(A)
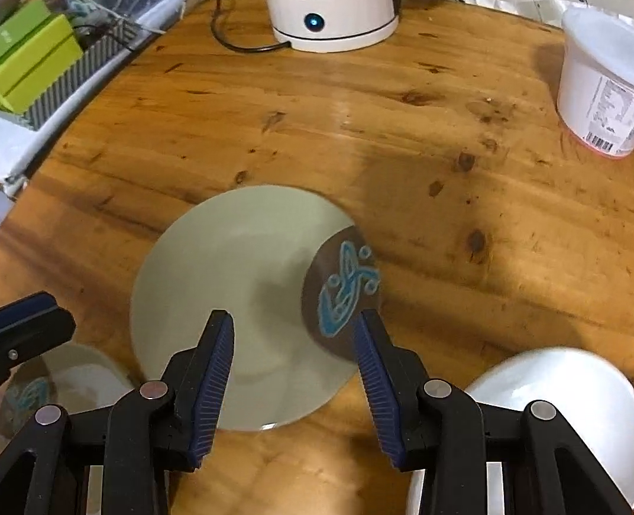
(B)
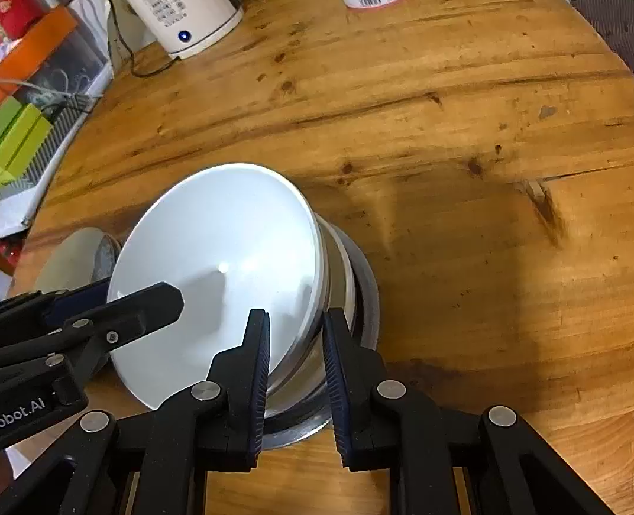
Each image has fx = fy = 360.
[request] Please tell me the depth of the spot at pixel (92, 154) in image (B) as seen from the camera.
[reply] 455 millimeters
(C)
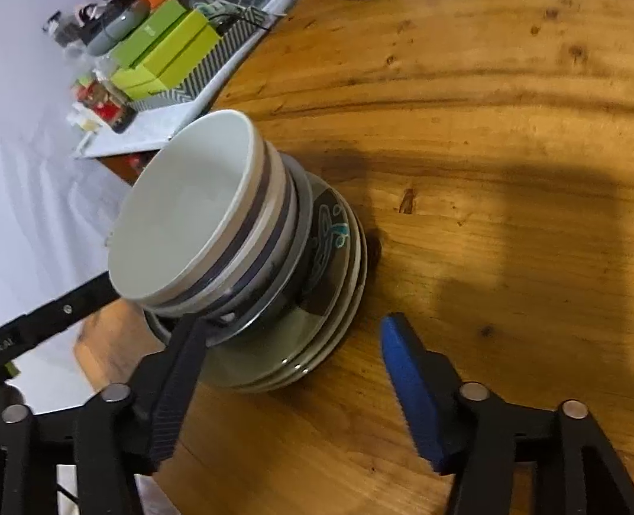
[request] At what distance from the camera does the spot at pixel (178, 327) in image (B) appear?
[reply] 179 millimeters
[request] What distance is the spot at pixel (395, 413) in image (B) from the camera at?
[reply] 75 millimeters
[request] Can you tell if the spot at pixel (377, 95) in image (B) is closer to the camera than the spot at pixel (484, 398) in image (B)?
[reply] Nope
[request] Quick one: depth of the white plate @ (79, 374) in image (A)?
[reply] 200 millimeters
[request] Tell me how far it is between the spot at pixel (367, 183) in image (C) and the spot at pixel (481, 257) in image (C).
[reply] 100 millimeters
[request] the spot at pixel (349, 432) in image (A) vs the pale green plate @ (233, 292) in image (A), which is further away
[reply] The pale green plate @ (233, 292) in image (A)
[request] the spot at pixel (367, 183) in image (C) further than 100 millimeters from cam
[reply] Yep
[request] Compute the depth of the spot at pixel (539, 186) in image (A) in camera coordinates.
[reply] 227 millimeters
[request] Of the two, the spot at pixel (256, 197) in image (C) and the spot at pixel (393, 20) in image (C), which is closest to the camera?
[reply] The spot at pixel (256, 197) in image (C)
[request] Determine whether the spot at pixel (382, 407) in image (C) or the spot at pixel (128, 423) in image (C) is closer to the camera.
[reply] The spot at pixel (128, 423) in image (C)
